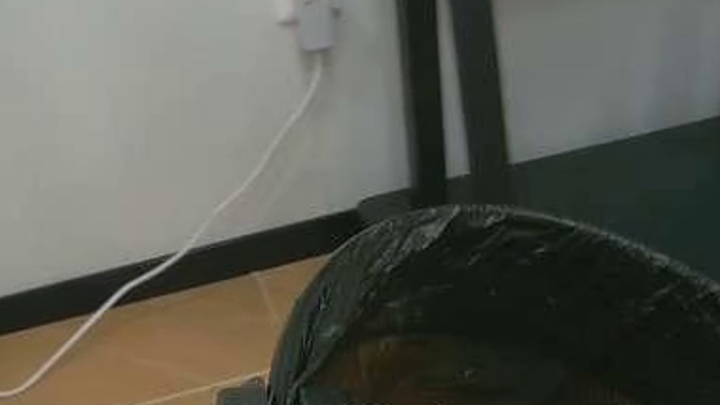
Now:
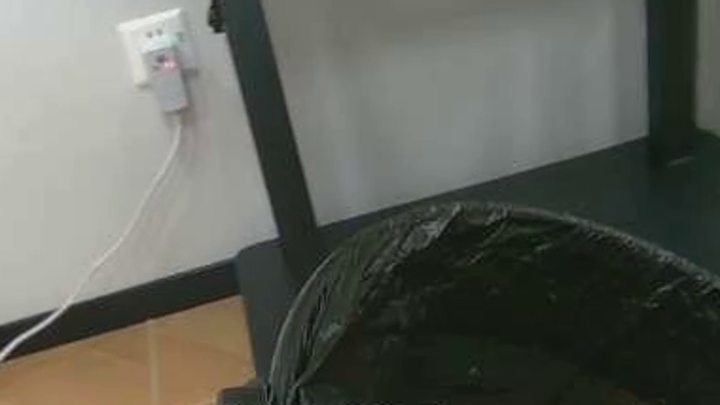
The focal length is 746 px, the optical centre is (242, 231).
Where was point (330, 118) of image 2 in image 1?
hidden
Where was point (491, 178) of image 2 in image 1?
[602, 142]
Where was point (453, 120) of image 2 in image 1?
[576, 80]
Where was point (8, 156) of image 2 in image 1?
[136, 89]
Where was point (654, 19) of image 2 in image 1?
out of view
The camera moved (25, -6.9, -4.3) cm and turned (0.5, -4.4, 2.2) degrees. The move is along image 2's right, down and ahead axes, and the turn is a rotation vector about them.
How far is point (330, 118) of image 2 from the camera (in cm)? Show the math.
In image 1: hidden, so can't triangulate
Depth ≈ 105.3 cm
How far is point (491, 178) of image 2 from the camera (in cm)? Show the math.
In image 1: (602, 142)
Lens distortion: small
With the camera's turn undone = (602, 142) rotated by (-0.5, 4.4, -2.2) degrees = (671, 130)
Disparity in x = 671 - 491 = 180 px
Pixels from centre = 671 - 242 = 429 px
Depth = (focal length × move right - pixels from centre × move ahead) / disparity = (746 × 25 - 429 × (-4.3)) / 180 = (18650 - (-1844.7)) / 180 = 20494.7 / 180 = 113.9 cm
